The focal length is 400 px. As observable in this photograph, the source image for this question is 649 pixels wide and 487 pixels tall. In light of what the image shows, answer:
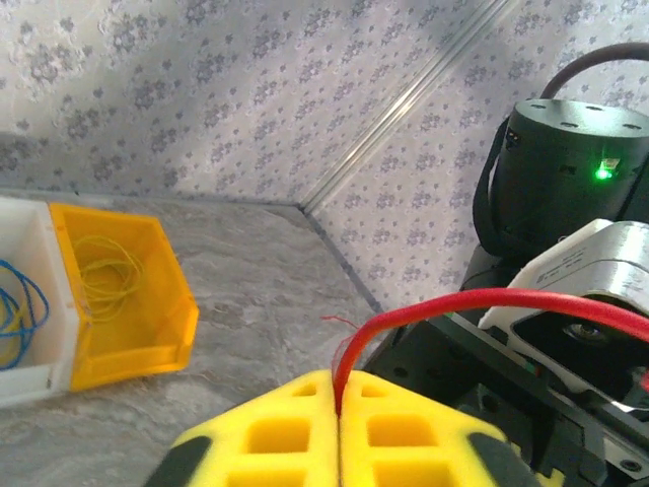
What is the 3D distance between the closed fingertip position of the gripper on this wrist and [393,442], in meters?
0.02

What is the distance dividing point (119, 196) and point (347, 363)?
24.27 inches

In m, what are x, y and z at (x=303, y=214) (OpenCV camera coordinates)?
(-0.067, -0.077, 1.042)

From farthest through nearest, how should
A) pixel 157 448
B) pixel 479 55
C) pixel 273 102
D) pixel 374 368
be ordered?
pixel 479 55 > pixel 273 102 > pixel 157 448 > pixel 374 368

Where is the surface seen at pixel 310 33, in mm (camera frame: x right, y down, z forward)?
(-28, -316, 595)

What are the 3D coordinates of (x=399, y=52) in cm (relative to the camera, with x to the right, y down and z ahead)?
(13.4, -37.0, 76.4)

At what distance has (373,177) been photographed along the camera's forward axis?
3.181 ft

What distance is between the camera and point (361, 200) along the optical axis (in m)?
0.99

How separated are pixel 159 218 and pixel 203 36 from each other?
274 millimetres

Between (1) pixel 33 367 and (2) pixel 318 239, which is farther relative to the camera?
(2) pixel 318 239

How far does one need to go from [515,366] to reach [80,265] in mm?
464

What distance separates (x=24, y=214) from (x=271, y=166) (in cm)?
49.0

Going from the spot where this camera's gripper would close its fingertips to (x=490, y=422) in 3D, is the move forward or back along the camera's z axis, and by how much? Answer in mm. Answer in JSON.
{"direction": "forward", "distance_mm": 33}

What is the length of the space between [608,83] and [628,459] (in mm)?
755

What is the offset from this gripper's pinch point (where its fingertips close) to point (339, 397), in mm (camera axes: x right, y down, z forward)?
(1, -5, -16)

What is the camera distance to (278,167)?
0.84 meters

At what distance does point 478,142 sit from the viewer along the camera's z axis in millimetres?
847

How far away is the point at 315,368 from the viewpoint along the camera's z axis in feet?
2.07

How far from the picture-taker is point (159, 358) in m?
0.41

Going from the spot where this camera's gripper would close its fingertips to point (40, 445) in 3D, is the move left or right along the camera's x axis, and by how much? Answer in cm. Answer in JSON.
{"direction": "left", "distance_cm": 24.3}

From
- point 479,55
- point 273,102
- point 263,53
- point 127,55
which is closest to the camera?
point 127,55

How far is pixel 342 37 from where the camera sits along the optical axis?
638 mm

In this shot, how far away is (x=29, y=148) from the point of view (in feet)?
1.54

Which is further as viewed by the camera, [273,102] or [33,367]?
[273,102]

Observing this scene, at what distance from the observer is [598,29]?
727mm

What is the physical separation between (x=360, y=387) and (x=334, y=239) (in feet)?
3.13

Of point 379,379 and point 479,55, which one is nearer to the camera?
point 379,379
